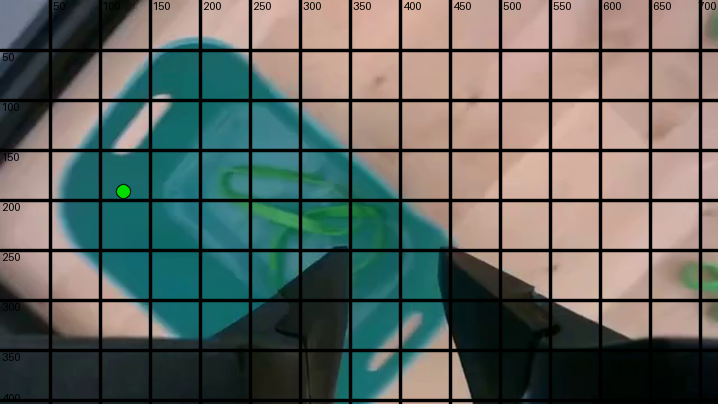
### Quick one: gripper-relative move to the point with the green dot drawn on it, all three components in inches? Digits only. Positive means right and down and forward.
-4.8, -0.2, 2.5

